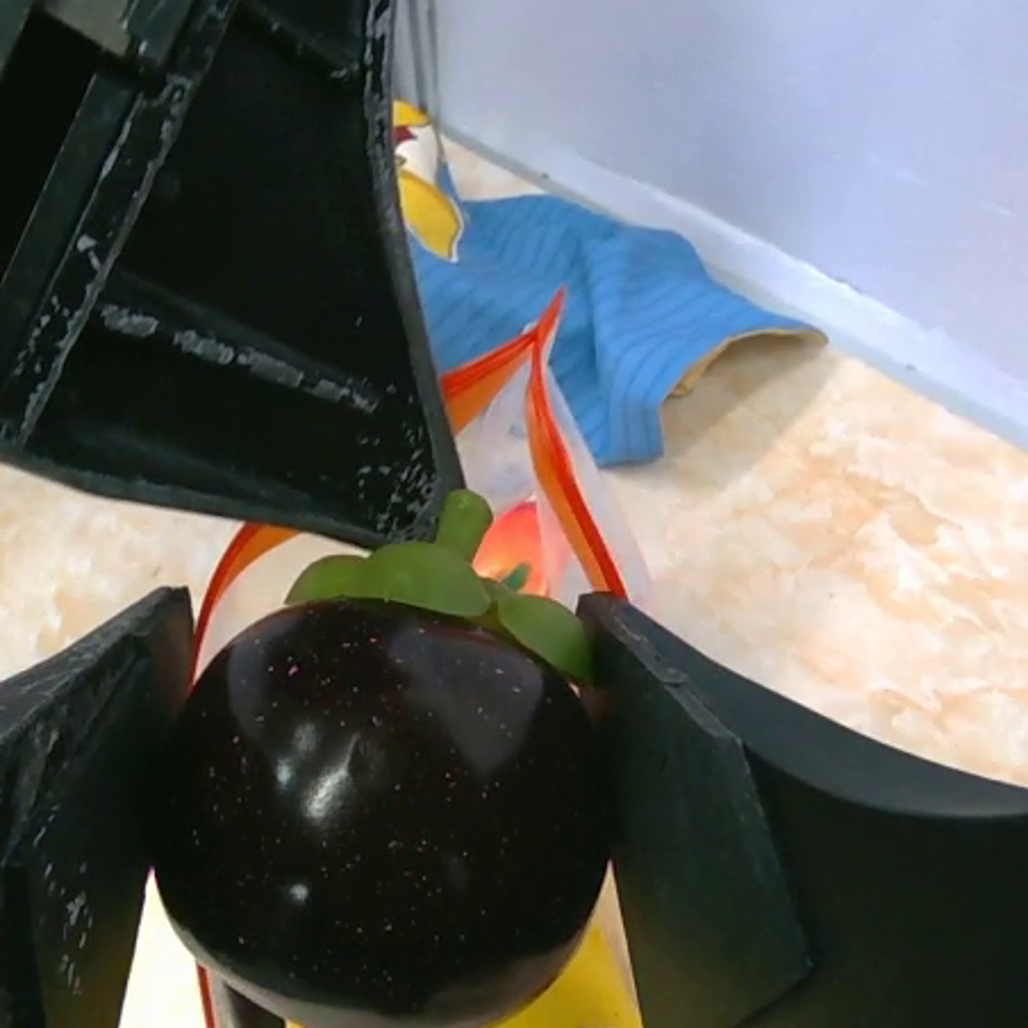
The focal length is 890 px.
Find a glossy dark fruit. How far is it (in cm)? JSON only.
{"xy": [387, 831], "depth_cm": 9.9}
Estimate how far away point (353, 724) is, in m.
0.104
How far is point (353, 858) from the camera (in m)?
0.098
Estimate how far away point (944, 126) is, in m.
0.449
